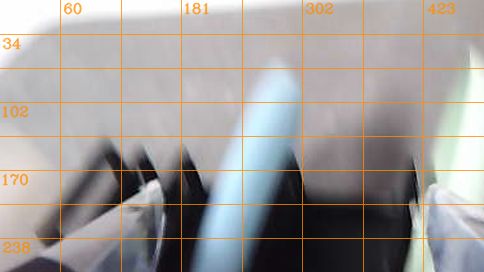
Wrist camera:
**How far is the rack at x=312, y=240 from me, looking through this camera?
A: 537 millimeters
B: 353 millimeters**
A

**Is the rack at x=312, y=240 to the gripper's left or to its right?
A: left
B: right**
B

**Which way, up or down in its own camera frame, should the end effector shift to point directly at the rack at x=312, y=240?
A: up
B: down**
B

